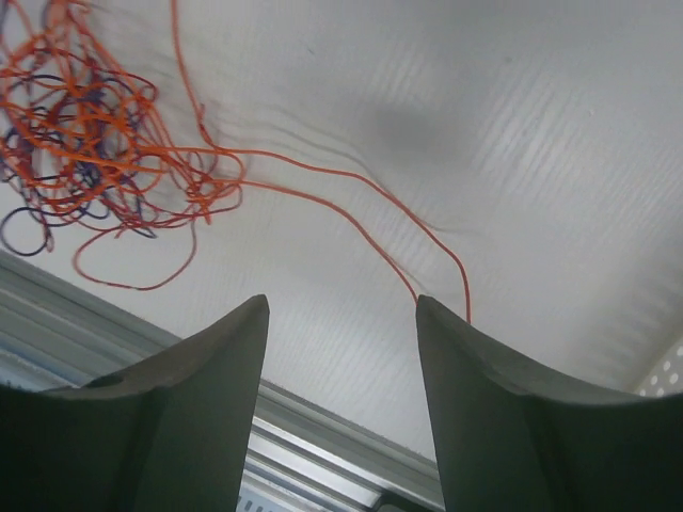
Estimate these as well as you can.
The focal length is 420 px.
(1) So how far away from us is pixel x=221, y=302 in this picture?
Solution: Roughly 11.6 in from the viewpoint.
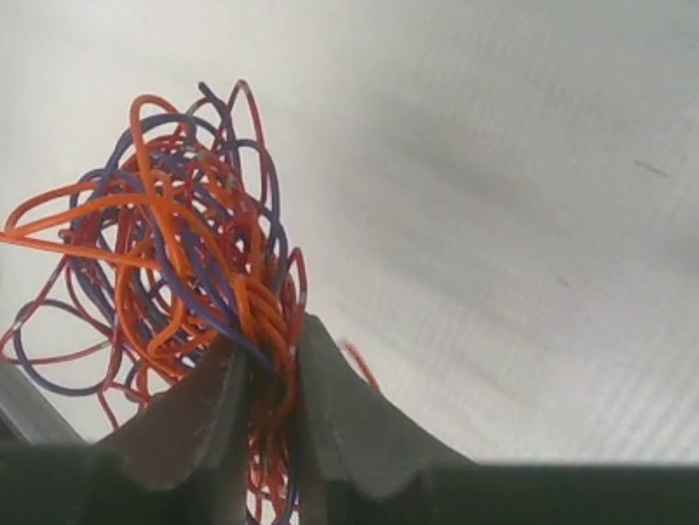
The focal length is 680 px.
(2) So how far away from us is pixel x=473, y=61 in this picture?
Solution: Roughly 9.4 in from the viewpoint.
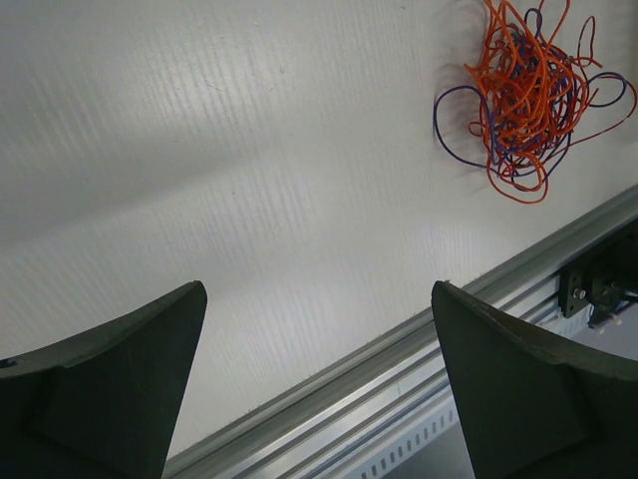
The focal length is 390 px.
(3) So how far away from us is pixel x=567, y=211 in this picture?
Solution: Roughly 15.2 in from the viewpoint.
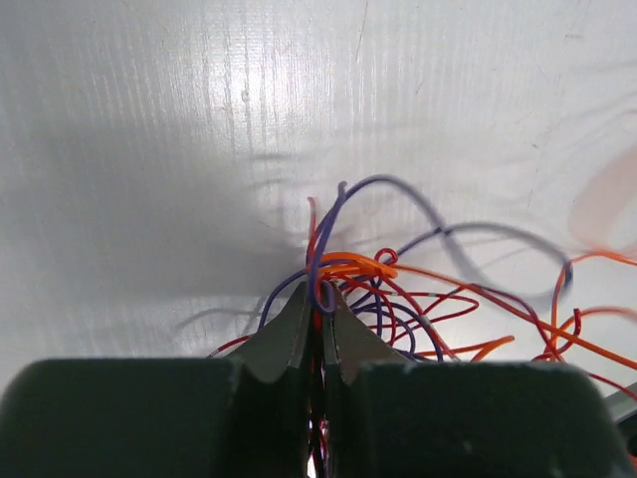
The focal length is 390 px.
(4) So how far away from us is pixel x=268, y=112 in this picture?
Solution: Roughly 4.6 in from the viewpoint.
